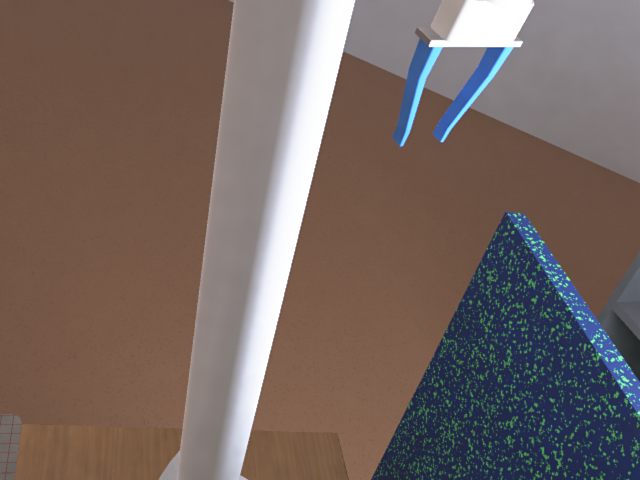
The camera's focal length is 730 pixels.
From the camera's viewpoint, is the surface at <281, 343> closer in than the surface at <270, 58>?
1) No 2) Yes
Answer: 1) No
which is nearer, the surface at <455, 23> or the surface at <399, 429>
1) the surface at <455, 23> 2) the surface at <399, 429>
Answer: 1) the surface at <455, 23>
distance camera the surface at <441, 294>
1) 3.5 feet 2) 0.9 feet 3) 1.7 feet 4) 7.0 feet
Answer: 4) 7.0 feet
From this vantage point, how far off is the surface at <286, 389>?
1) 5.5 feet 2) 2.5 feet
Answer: 1) 5.5 feet
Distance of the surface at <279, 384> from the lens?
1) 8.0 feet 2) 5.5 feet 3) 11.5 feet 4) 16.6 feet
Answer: 2) 5.5 feet
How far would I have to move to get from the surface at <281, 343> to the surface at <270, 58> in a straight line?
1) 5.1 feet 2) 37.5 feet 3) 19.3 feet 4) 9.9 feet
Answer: 1) 5.1 feet
